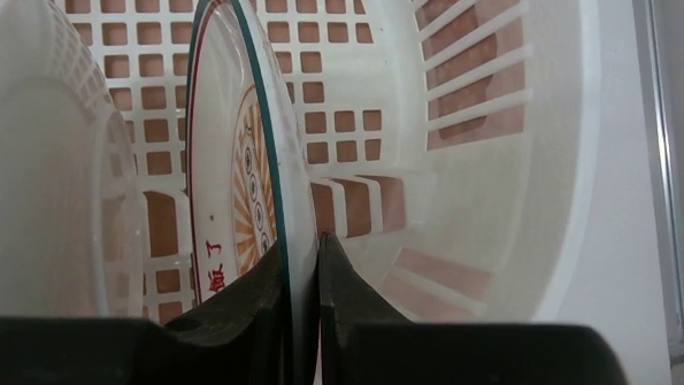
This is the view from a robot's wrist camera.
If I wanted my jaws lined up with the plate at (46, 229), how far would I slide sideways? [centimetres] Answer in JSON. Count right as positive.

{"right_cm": -7}

